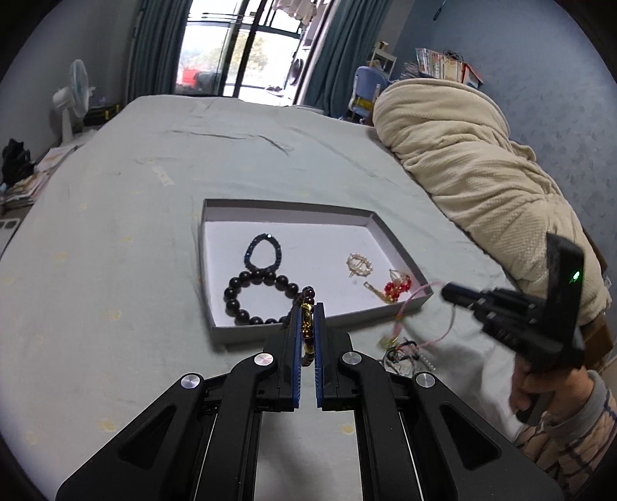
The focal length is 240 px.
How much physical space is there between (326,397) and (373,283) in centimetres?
28.1

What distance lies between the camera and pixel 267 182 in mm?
432

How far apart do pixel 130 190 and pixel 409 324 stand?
1.556ft

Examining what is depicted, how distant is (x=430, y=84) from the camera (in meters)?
0.67

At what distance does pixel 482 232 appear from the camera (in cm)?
57.4

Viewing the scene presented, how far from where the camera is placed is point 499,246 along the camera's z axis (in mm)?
537

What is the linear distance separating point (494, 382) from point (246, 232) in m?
0.45

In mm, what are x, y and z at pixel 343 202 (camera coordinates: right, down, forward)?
(70, -107, 466)

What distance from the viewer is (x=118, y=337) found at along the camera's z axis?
0.527 feet

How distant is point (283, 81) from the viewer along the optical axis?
2983 mm

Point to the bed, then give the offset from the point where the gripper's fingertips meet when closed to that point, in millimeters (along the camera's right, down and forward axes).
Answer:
[116, 231], offset (-255, -66, 107)

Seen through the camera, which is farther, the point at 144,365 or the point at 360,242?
the point at 360,242

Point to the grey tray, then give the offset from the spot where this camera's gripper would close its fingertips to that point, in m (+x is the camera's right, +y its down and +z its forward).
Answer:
(309, 210), offset (0.001, -0.104, 0.234)

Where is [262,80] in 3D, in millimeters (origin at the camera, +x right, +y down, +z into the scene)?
(-708, -2668, 2855)

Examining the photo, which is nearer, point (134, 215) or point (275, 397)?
point (275, 397)

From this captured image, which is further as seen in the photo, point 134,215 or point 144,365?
point 134,215

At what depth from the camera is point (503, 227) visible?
20.35 inches

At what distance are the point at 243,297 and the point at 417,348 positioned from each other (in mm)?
224

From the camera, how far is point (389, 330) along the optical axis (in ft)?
0.91

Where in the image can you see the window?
[239, 58]
